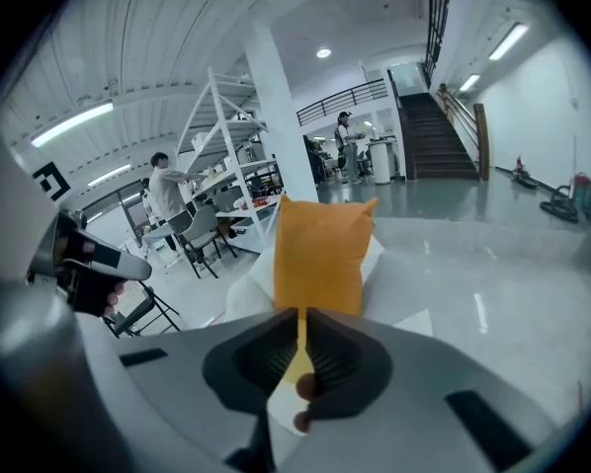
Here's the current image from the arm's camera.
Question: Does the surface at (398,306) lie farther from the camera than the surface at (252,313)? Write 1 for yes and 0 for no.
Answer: 0

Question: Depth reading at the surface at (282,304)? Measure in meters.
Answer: 0.634 m

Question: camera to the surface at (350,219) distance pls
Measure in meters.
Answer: 0.440 m

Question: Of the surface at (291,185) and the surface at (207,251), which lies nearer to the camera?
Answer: the surface at (291,185)

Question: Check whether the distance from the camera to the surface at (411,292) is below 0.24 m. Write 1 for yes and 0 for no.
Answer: 0

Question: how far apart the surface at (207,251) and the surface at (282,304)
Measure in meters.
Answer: 2.468 m

